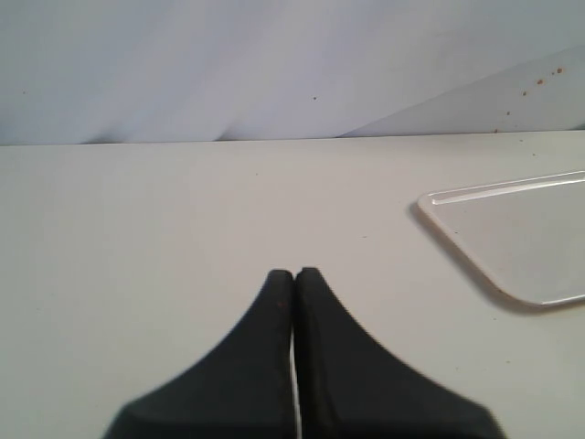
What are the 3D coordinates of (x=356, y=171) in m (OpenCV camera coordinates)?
(0.087, -0.038, 0.603)

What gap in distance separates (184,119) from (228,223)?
24.5 cm

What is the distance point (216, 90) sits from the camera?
0.648m

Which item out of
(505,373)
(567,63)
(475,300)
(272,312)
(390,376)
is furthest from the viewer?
(567,63)

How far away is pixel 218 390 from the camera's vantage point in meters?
0.066

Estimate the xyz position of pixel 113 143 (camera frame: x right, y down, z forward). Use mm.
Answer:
(-272, -87, 695)

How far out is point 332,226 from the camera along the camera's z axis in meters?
0.489

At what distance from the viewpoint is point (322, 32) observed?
0.612 meters

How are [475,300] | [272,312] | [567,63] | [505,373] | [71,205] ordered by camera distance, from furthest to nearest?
[567,63], [71,205], [475,300], [505,373], [272,312]

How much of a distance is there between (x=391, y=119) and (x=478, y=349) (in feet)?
1.366

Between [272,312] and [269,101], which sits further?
[269,101]

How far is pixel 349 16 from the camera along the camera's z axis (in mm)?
603

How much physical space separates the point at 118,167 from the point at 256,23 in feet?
0.889

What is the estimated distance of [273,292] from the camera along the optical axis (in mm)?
109

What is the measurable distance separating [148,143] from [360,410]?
0.679 meters

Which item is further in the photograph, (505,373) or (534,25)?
(534,25)

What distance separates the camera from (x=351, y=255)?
443 millimetres

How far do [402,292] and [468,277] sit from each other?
2.61 inches

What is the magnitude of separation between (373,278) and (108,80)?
0.462m

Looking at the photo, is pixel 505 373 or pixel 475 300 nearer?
pixel 505 373

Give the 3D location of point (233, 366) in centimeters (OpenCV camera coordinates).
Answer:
(-0.9, 2.7, 7.4)

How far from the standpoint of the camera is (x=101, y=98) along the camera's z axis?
2.120ft

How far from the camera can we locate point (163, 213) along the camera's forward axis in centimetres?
51.7
